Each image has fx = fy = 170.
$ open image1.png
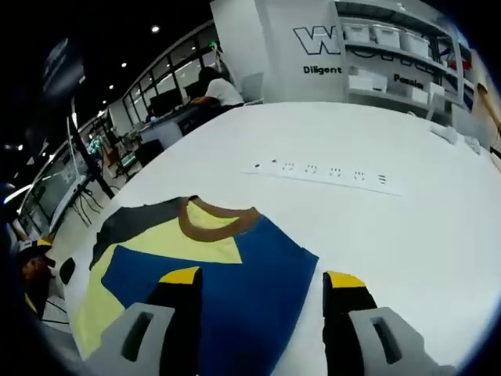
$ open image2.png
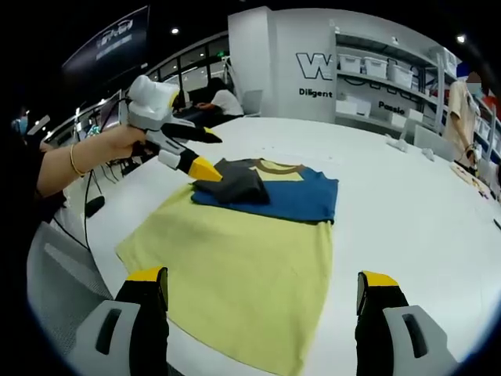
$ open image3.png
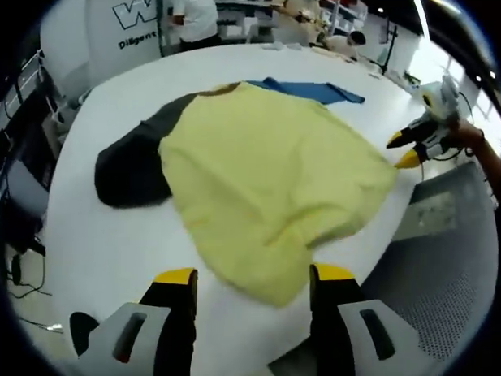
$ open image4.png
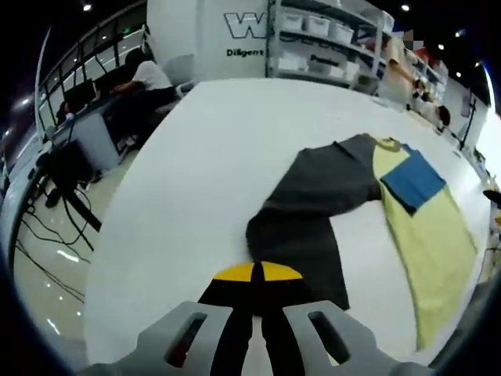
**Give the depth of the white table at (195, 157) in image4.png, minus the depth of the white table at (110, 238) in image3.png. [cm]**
10.2 centimetres

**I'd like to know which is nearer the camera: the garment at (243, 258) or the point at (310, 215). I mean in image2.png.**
The garment at (243, 258)

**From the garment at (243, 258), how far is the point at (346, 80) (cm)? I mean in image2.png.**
273.2 centimetres

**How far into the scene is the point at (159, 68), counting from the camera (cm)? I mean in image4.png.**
123.5 centimetres

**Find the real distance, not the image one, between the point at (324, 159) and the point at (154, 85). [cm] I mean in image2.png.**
47.7 centimetres

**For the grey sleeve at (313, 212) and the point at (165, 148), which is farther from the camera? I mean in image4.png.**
The point at (165, 148)

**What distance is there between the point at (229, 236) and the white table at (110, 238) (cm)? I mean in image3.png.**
15.4 centimetres

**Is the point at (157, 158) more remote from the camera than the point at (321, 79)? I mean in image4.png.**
Nope

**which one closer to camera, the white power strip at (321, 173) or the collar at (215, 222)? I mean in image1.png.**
The collar

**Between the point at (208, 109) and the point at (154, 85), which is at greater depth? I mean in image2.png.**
The point at (208, 109)

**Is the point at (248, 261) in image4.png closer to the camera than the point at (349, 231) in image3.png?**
Yep

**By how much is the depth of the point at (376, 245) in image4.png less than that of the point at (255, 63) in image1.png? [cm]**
151.9 centimetres

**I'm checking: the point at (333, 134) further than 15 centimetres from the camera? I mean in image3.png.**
Yep

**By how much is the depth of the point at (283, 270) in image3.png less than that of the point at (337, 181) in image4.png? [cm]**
5.7 centimetres

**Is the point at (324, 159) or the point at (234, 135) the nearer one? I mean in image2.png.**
The point at (324, 159)

